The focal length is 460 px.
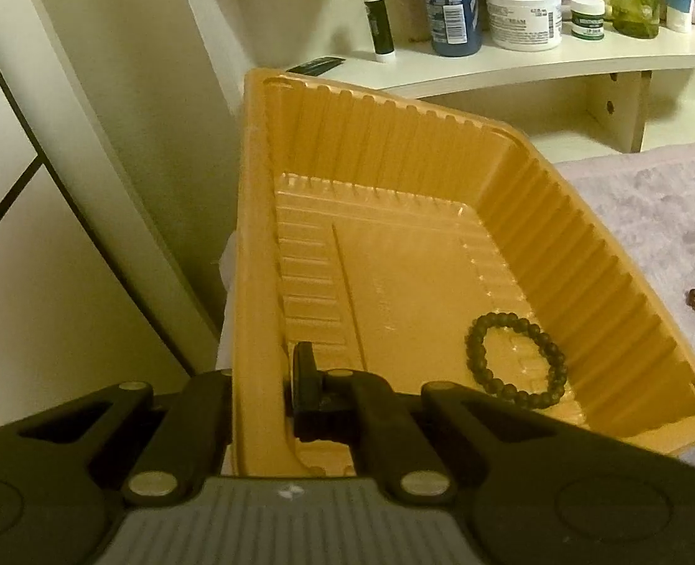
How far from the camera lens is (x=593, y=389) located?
0.695ft

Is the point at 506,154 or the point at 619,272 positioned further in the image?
the point at 506,154

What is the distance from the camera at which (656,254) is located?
0.272m

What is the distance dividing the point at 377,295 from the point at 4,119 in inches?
13.42

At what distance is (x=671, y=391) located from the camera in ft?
0.545

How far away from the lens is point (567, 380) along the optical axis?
0.229 m

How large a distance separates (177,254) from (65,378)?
0.696ft

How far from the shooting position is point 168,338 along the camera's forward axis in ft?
1.888

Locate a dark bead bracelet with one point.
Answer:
(517, 363)

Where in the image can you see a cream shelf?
[581,61]

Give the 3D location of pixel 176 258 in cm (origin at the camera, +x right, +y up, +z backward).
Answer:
(-20.4, 2.7, -52.7)

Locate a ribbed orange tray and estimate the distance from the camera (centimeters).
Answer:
(433, 135), 30.1 centimeters

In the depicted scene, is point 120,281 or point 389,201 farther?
point 120,281

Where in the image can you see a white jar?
(522, 9)

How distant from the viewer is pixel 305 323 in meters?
0.211

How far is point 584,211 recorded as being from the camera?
23.7 cm

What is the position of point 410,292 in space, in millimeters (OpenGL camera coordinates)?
(34, -6, -251)

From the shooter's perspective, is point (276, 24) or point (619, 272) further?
point (276, 24)

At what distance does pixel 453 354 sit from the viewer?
22.5cm

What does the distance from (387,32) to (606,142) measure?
229mm

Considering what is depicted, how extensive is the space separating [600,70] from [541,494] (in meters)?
0.341
